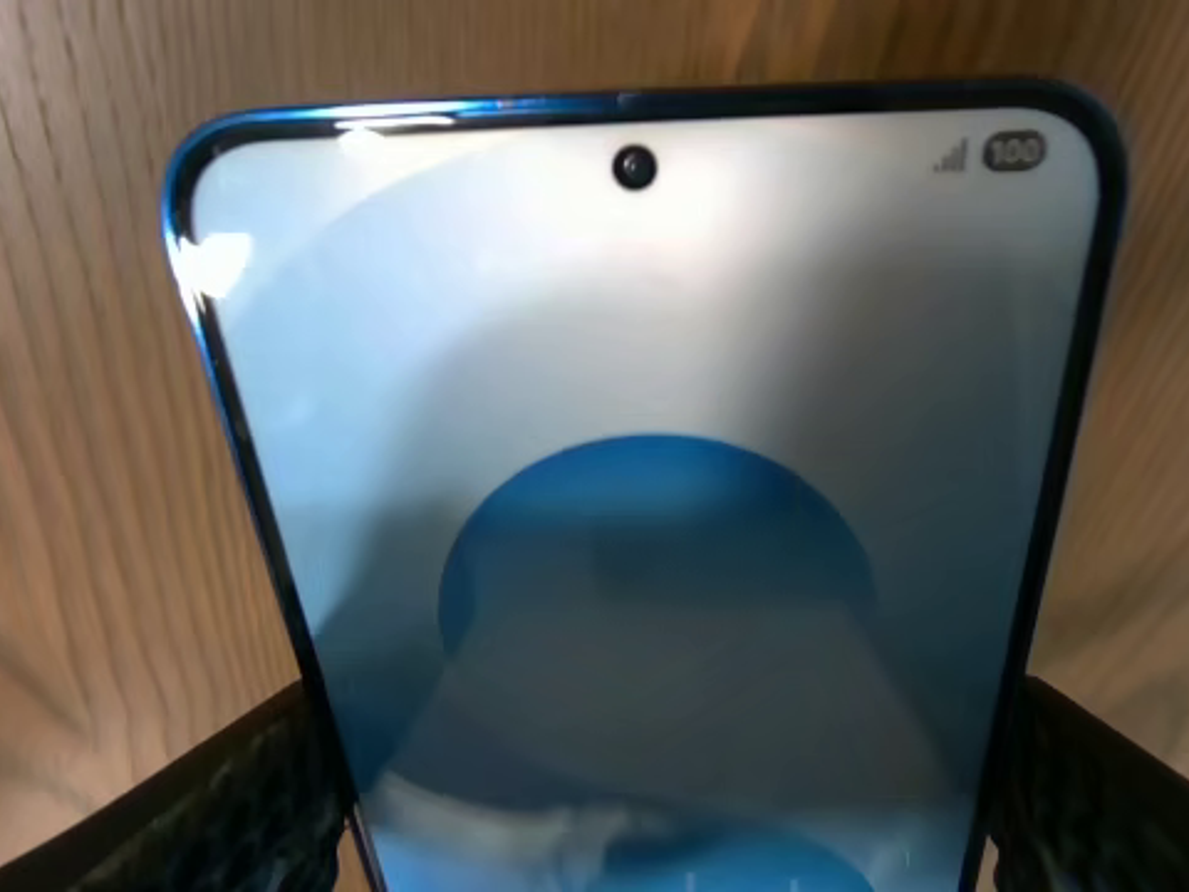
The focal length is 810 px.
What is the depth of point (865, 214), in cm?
6.9
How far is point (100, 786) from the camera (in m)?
0.283
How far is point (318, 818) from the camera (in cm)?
9.0
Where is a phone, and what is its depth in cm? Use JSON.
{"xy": [645, 343], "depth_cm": 7.3}
